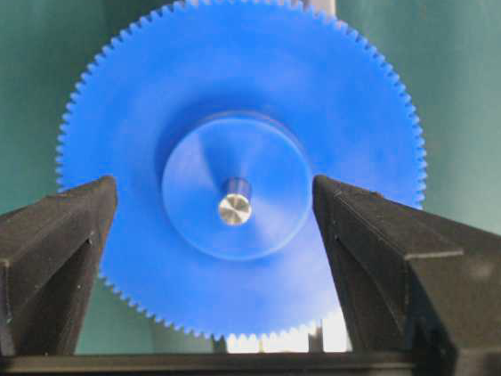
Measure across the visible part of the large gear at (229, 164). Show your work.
Physical span ≈ 14.8 cm
Endpoints: (123, 295), (345, 24)
Span in the image = √((345 - 123)² + (295 - 24)²) = 350 px
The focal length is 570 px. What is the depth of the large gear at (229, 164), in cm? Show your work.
Distance = focal length · physical span / span in the image = 570 · 14.8 / 350 = 24.1 cm
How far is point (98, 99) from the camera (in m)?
0.225
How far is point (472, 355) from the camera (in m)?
0.077
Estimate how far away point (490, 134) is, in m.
0.274
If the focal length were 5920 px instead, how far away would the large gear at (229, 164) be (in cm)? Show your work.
Distance = focal length · physical span / span in the image = 5920 · 14.8 / 350 = 250.3 cm
